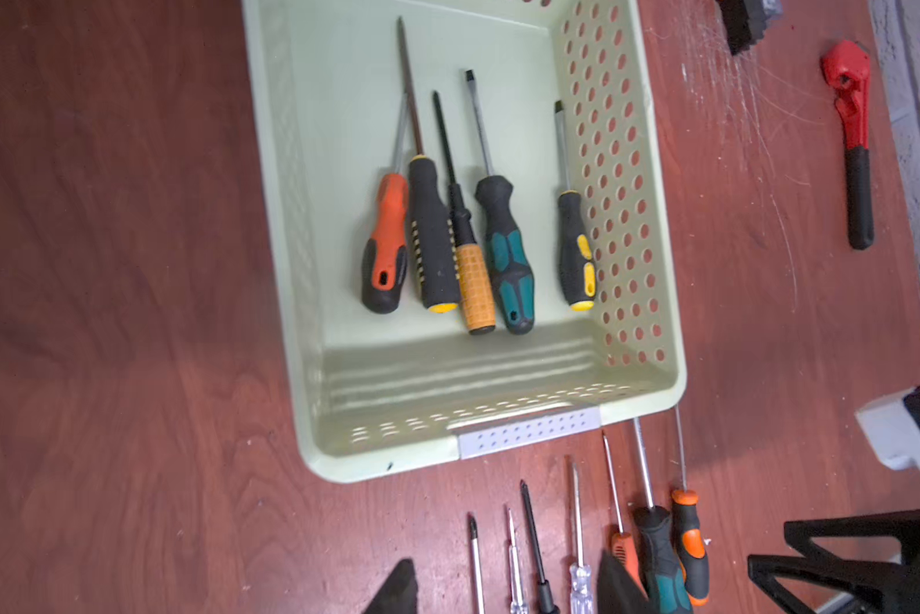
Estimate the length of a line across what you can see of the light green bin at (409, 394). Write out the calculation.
Actual span ≈ 21.7 cm
Opposite edges: (271, 238), (661, 189)
Span in pixels = √((661 − 271)² + (238 − 189)²) = 393 px
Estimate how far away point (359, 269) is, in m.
0.250
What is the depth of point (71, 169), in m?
0.205
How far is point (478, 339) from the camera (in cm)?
27.5
